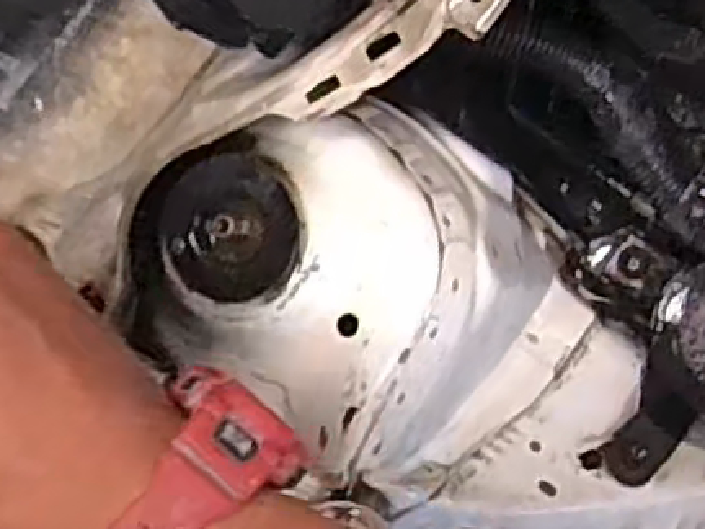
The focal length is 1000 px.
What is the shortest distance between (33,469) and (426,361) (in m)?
0.22

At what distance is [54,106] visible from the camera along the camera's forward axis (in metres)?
0.57

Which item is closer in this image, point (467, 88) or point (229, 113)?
point (229, 113)

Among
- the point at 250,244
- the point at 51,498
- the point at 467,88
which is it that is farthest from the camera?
the point at 467,88

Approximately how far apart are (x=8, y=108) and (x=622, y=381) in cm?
38.0

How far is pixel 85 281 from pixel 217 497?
231 millimetres

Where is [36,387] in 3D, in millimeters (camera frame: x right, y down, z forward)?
(-88, 35, 314)

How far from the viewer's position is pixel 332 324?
473 millimetres

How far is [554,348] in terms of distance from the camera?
60.5 cm

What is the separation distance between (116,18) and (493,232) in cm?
22.5

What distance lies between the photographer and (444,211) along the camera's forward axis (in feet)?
1.60

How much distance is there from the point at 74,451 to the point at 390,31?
8.70 inches

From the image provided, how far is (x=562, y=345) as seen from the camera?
1.991ft

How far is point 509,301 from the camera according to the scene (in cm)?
55.5

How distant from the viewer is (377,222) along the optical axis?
0.47 m

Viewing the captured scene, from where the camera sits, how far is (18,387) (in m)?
0.31

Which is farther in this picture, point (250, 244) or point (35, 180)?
point (35, 180)

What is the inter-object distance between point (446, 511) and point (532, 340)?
0.12 m

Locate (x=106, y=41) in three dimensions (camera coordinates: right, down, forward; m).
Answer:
(-0.125, -0.117, 0.551)

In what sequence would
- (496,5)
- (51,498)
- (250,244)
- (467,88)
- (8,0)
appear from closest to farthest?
(51,498)
(496,5)
(250,244)
(8,0)
(467,88)

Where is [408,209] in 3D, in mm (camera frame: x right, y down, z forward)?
(28, -26, 476)

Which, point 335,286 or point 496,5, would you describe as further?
point 335,286

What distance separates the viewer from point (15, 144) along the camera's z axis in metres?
0.57
